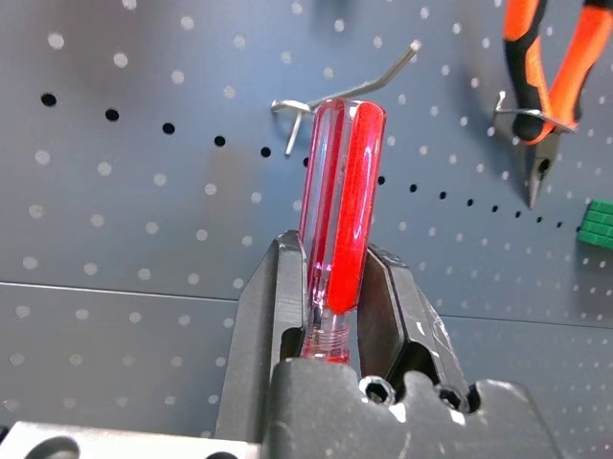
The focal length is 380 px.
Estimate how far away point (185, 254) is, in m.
0.21
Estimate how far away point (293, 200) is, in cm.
22.0
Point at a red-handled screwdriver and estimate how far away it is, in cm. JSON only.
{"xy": [342, 205], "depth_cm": 15.7}
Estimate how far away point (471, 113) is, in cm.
24.9
